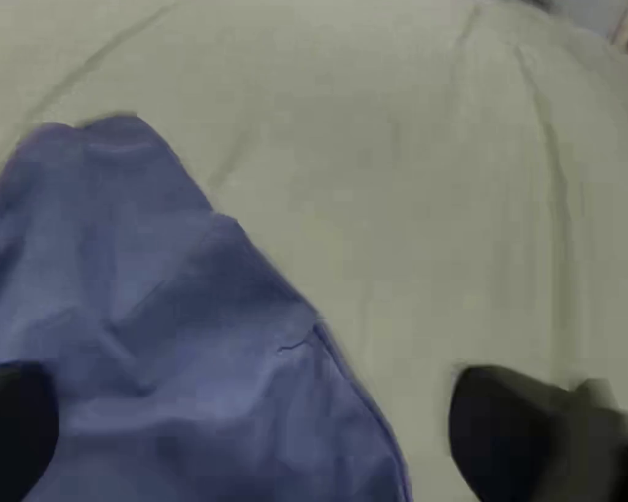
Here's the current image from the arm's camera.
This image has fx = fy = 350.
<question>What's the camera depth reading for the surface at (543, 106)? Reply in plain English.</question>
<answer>11.1 in, roughly.</answer>
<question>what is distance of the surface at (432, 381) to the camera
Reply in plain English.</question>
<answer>I'd say 5.8 in.</answer>
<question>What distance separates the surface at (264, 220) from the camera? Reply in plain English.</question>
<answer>The depth is 7.0 in.</answer>
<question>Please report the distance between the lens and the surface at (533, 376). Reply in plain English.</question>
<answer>That's 5.9 in.</answer>
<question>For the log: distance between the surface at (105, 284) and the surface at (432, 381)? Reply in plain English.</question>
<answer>Close to 6.2 in.</answer>
